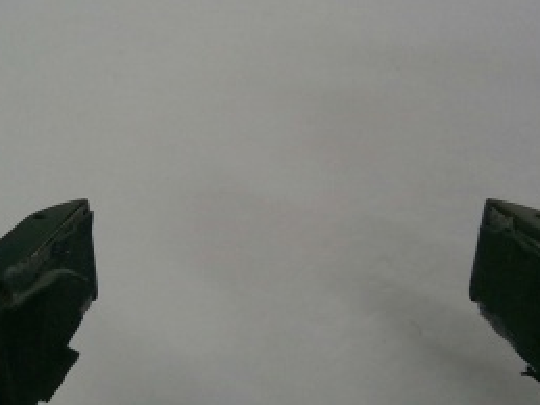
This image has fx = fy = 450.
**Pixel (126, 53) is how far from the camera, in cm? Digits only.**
23.3

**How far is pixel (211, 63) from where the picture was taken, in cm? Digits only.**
21.0

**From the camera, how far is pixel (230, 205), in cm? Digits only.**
17.3

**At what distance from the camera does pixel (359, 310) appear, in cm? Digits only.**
14.3

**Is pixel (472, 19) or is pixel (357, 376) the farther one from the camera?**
pixel (472, 19)

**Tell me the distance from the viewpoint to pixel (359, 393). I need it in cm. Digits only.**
13.3

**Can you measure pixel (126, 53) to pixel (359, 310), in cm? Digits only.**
17.7

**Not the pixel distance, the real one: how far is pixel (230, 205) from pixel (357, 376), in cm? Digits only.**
7.5

